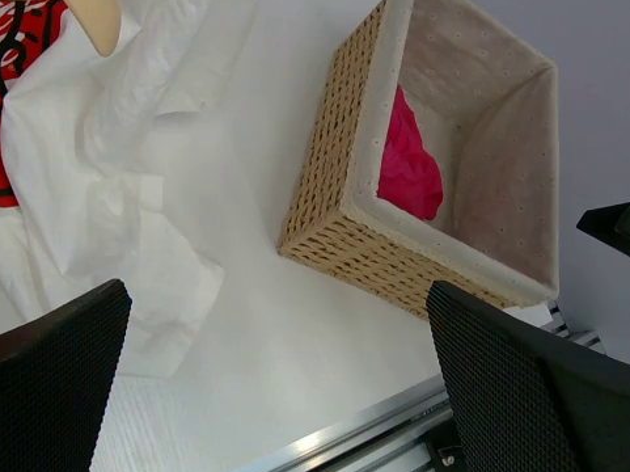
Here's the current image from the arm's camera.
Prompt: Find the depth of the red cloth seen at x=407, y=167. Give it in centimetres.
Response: Its depth is about 64.0 centimetres.

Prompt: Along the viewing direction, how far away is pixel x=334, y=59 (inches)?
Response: Estimated at 28.8 inches.

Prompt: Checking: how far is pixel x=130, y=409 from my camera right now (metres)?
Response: 0.459 metres or so.

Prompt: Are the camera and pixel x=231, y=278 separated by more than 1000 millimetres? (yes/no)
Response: No.

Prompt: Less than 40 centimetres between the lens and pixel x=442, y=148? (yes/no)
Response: No.

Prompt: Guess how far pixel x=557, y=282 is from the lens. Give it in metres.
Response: Somewhere near 0.549 metres.

